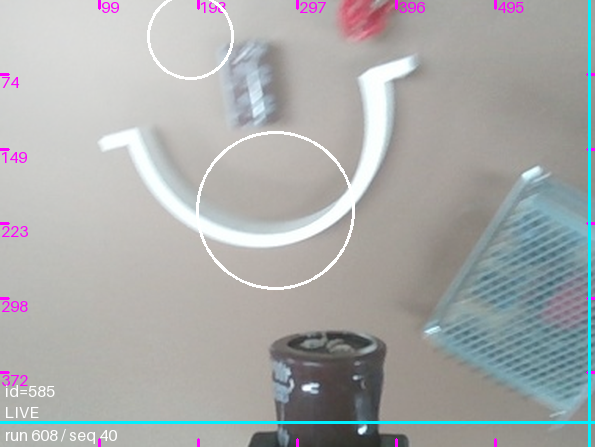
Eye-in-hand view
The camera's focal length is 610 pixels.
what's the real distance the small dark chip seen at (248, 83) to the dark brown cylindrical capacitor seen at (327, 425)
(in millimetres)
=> Roughly 253 mm
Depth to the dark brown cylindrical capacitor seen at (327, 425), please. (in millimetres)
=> Roughly 142 mm
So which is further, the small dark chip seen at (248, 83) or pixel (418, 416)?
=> Pixel (418, 416)
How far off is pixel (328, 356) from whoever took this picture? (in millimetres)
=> Roughly 144 mm
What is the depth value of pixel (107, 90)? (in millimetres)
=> Roughly 410 mm
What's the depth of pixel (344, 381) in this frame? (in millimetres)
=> Roughly 141 mm
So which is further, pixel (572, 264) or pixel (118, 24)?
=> Pixel (118, 24)
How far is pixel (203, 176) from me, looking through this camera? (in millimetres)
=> Roughly 412 mm
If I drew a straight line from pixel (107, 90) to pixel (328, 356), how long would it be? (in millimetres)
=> Roughly 317 mm
